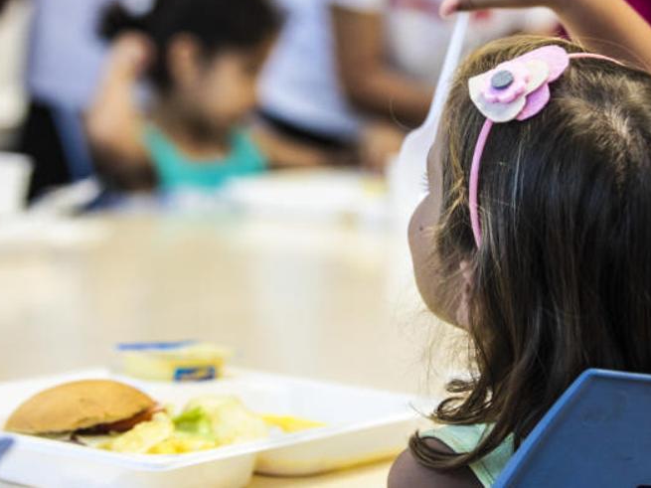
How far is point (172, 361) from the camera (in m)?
1.98
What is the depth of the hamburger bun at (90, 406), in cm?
176.5
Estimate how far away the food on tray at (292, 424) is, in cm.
187.7
